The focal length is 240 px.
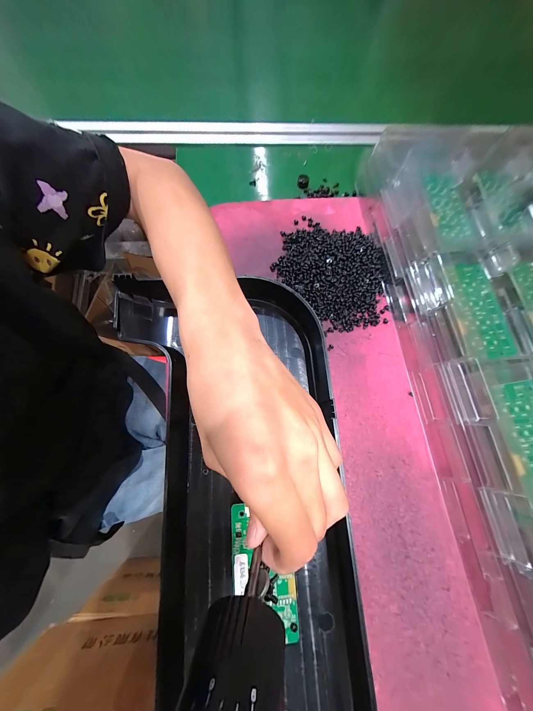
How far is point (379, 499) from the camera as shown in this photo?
0.715 ft

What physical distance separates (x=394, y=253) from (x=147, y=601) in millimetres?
943

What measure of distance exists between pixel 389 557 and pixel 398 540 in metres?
0.02

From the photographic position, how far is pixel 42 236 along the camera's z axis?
0.21 m

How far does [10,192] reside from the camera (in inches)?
6.83

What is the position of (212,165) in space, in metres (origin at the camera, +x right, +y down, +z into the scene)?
(-0.074, -0.259, 0.331)

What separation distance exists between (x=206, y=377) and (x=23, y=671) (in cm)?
81.7

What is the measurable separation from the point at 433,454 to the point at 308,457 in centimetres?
18.9

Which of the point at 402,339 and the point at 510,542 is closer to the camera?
the point at 510,542

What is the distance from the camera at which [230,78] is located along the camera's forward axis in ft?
1.77

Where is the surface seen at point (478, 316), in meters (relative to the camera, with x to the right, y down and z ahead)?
(0.194, -0.036, 0.222)

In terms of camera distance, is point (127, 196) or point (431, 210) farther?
point (431, 210)

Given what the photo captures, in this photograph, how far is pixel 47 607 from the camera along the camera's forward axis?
2.565ft

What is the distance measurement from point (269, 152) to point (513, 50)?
997 mm

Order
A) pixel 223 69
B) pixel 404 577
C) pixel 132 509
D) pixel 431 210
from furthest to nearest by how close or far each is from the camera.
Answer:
1. pixel 223 69
2. pixel 132 509
3. pixel 431 210
4. pixel 404 577

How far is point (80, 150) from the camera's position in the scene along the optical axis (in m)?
0.20

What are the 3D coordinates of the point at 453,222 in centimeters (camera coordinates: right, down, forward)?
(19.5, -13.8, 25.2)

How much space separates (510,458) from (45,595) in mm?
1317

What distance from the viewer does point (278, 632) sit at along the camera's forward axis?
0.09 m

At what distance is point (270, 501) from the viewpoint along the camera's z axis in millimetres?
100

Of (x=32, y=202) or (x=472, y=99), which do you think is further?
(x=472, y=99)

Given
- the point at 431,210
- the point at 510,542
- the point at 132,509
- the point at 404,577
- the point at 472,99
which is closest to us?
the point at 510,542

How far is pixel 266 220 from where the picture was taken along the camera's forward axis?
29.2 centimetres
